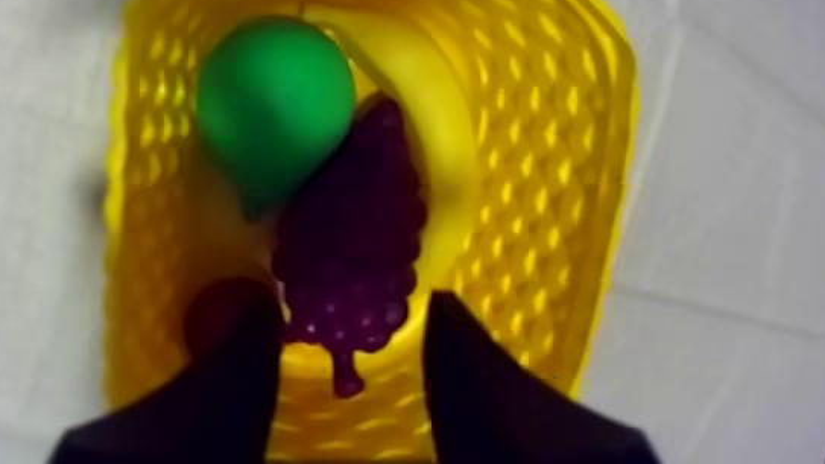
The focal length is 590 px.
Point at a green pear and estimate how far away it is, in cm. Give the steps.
Pixel: (278, 105)
Edges: (207, 146), (347, 61)
Size in pixels = sqrt((347 - 207)**2 + (146 - 61)**2) = 164 px
Actual size ~ 6.4 cm
Depth = focal length * actual size / size in pixels = 590 * 6.4 / 164 = 23.0 cm
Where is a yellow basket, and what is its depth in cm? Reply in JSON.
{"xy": [579, 120], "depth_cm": 23.0}
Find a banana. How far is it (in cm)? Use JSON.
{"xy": [423, 64], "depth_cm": 24.9}
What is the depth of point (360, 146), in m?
0.242
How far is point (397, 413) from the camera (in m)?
0.254
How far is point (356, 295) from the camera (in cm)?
24.2
